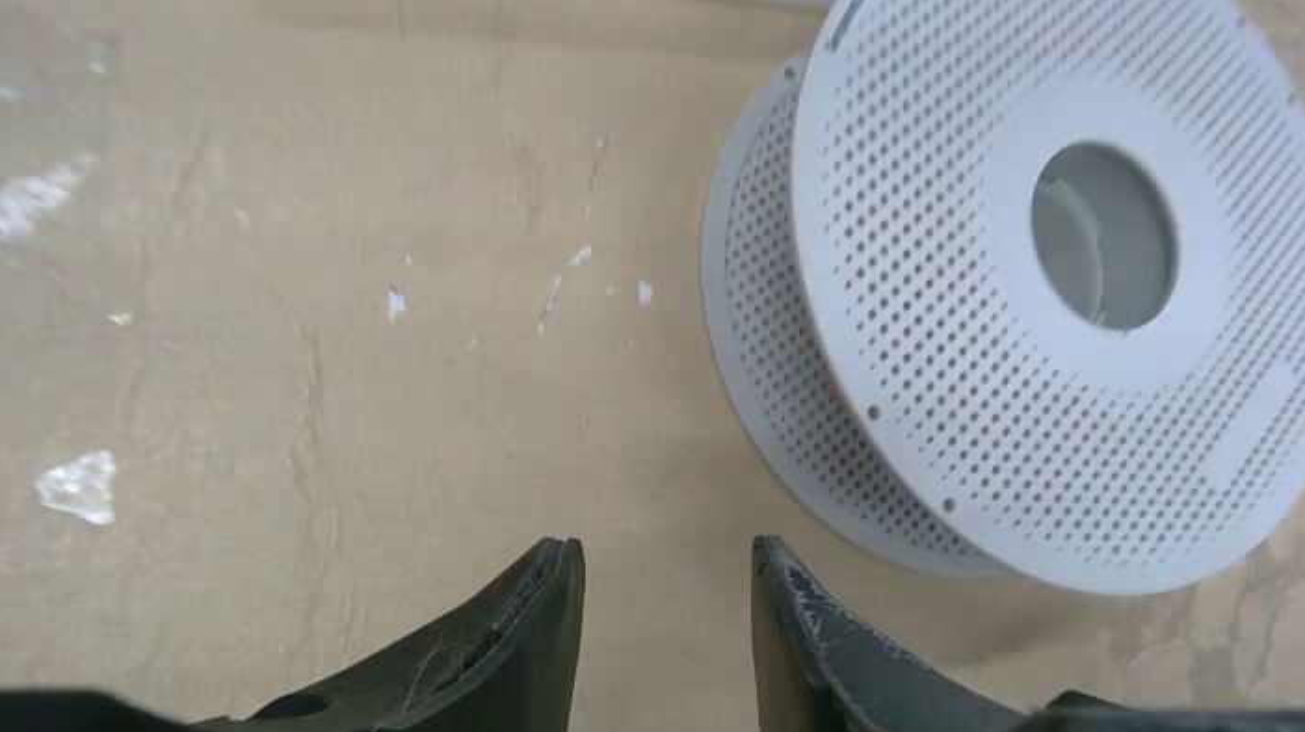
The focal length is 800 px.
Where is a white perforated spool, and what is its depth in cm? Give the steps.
Location: (818, 452)
Opposite edges: (730, 136), (897, 560)
Size in the image = √((897 - 730)² + (560 - 136)²) = 456 px
Real size ≈ 14.8 cm
Depth = focal length × real size / size in the image = 800 × 14.8 / 456 = 26.0 cm
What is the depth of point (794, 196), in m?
0.19
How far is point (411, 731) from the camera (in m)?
0.06
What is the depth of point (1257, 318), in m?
0.24
